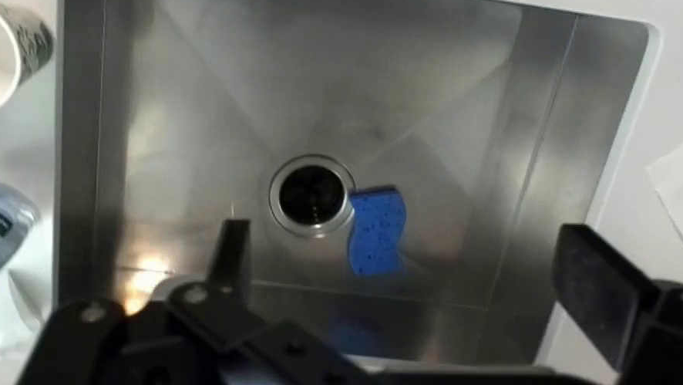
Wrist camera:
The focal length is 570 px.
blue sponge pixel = x=376, y=231
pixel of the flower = not found
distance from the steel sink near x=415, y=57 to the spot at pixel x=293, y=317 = 38.2cm
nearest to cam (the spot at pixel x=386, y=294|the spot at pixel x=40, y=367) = the spot at pixel x=40, y=367
